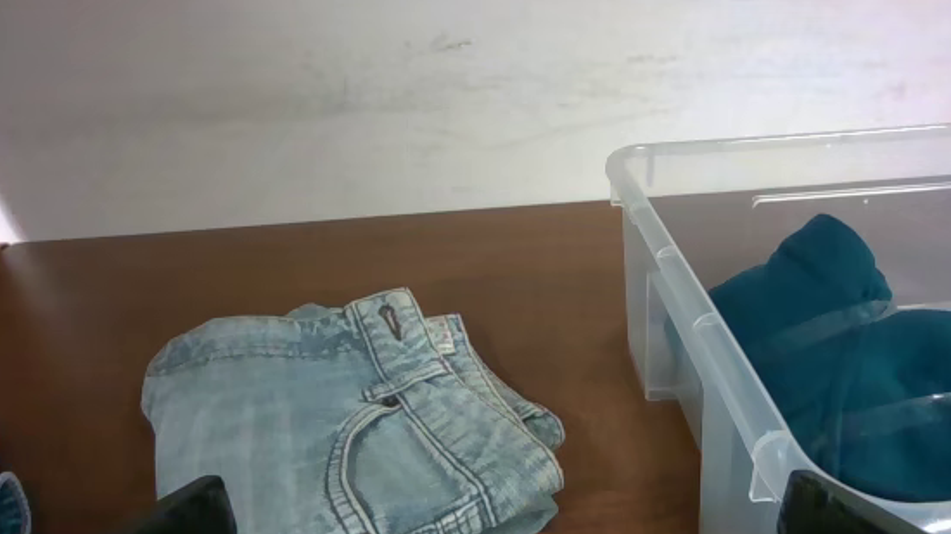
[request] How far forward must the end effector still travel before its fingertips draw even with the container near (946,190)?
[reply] 283 mm in the pointing direction.
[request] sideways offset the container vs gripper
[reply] Looks like 280 mm right.
